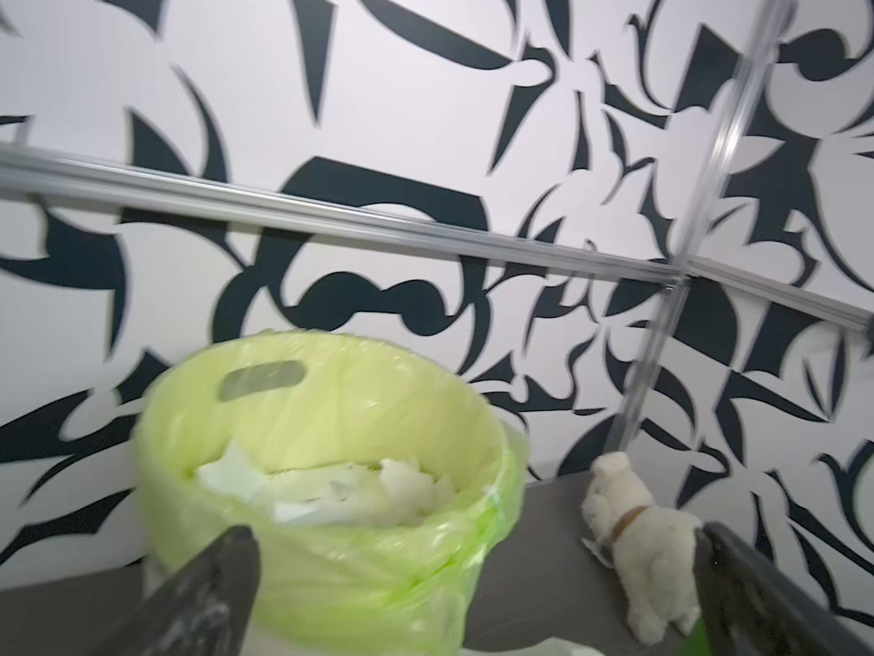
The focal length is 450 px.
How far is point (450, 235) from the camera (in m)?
0.601
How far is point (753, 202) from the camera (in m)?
0.807
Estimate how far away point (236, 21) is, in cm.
41.8
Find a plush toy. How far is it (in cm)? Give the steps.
Location: (649, 534)
Edge pixels: (611, 561), (697, 519)
Span in the image = √((697 − 611)² + (561 − 519)²) = 96 px
Physical span ≈ 13.4 cm
Distance = focal length × physical span ÷ span in the image = 450 × 13.4 ÷ 96 = 62.8 cm
